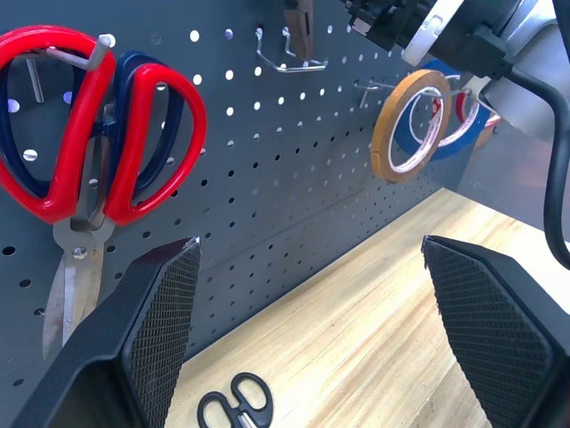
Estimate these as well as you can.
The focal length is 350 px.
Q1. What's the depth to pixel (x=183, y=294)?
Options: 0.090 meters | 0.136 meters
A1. 0.090 meters

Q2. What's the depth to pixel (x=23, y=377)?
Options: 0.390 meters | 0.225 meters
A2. 0.225 meters

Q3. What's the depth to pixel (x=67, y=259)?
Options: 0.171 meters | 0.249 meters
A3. 0.171 meters

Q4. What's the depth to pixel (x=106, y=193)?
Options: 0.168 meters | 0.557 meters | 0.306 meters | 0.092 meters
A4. 0.168 meters

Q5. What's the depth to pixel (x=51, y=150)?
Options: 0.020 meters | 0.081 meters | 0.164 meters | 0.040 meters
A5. 0.164 meters

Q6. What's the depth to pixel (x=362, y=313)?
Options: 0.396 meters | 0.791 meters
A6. 0.396 meters

